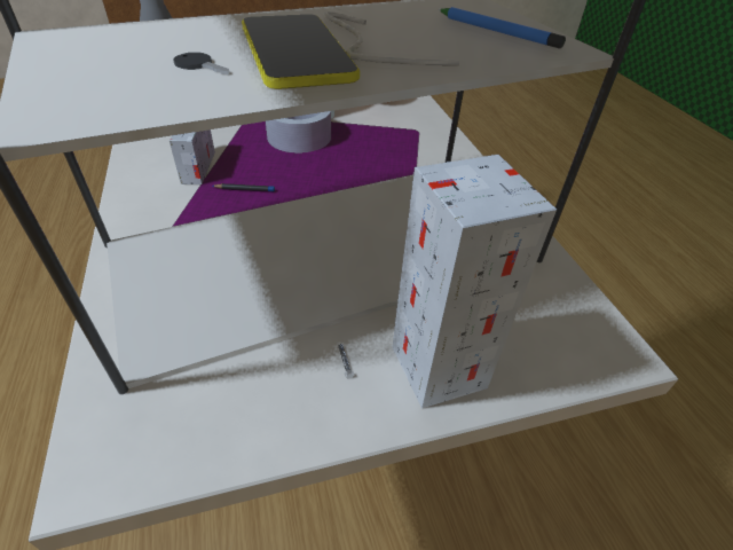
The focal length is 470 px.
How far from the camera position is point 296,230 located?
23.34 inches

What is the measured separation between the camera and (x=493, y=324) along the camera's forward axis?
0.372 metres

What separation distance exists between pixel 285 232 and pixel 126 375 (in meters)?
0.245

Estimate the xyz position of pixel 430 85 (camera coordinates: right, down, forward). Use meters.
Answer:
(0.048, -0.143, 0.357)

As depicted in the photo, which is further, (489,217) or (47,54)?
(47,54)

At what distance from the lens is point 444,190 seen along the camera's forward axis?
31.3cm

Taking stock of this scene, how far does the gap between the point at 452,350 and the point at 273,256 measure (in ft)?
0.874

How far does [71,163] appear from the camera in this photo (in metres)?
0.488

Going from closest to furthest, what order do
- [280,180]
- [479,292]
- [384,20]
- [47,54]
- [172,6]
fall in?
[479,292] < [47,54] < [384,20] < [280,180] < [172,6]

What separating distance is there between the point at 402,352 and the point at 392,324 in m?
0.056

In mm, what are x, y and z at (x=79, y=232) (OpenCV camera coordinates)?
(-1190, -178, 1967)

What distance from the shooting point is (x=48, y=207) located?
207.6cm

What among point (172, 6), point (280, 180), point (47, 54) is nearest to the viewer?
point (47, 54)

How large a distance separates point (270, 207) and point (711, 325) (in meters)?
1.792

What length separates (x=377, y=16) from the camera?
47.9 centimetres

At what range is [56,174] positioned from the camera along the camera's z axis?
7.434ft

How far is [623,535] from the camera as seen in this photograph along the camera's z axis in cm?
119.7

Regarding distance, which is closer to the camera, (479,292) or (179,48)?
(479,292)

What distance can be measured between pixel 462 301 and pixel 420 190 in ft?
0.275

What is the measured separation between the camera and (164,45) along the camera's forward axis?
1.297ft

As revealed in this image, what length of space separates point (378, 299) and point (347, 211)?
163mm

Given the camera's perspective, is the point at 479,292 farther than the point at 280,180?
No

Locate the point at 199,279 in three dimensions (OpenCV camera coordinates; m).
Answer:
(-0.184, 0.004, 0.525)
